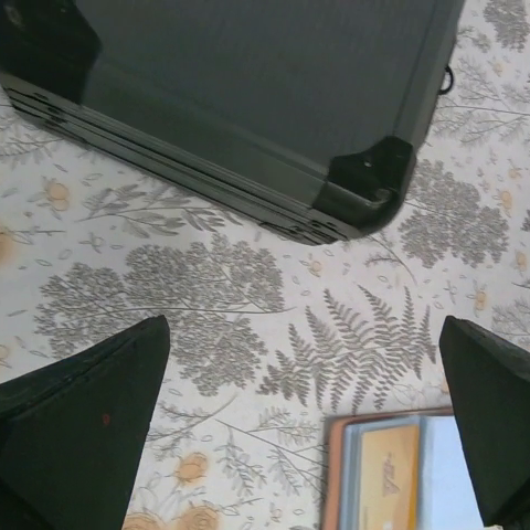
the yellow card is the destination; in depth from the camera, the black hard case at (258, 98) goes farther
The yellow card, compared to the black hard case at (258, 98), appears on the right side in the image.
